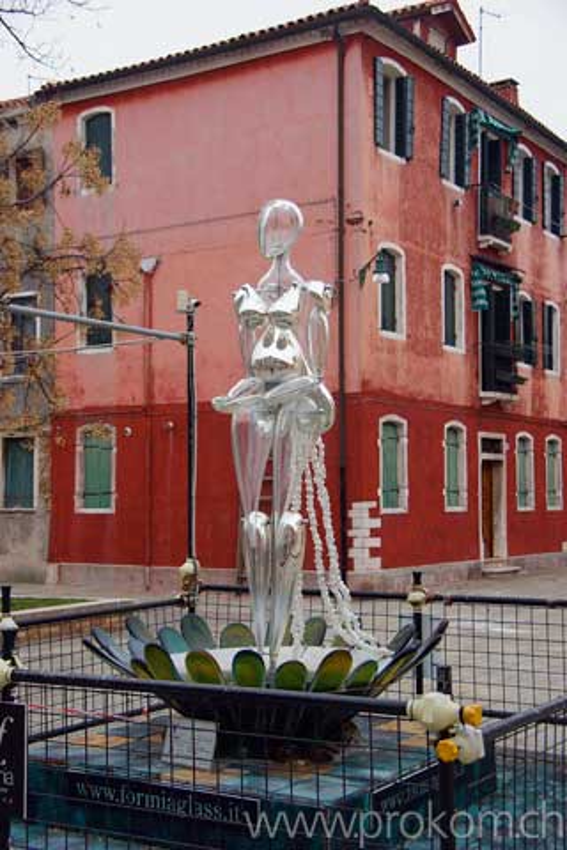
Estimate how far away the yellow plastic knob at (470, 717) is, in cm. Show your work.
Edge pixels: (475, 703), (475, 728)
Actual size: about 7.5 cm
Size in pixels = 728 - 703 = 25 px
Focal length: about 1230 px
Depth = focal length * actual size / size in pixels = 1230 * 7.5 / 25 = 369.0 cm
